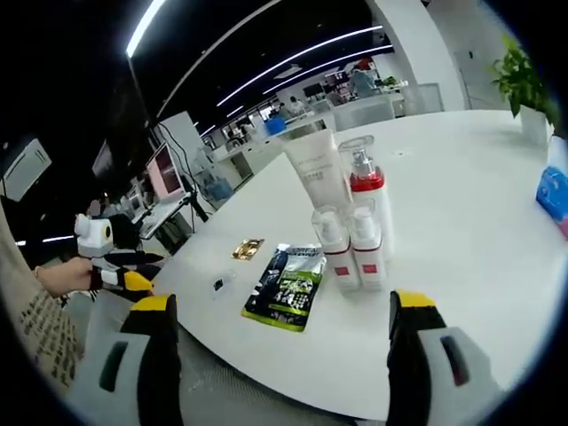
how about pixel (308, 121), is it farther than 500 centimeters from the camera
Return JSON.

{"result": false}

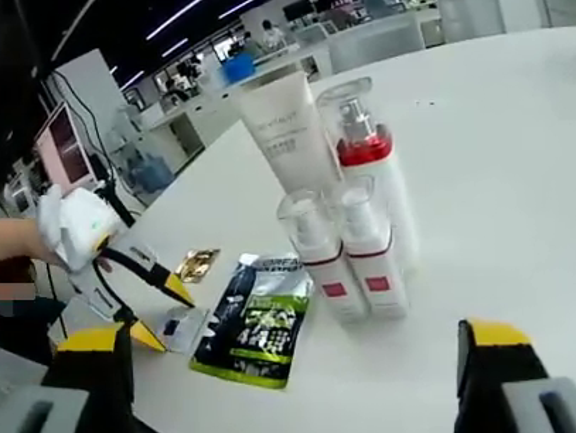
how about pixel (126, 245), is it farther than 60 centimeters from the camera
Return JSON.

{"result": false}

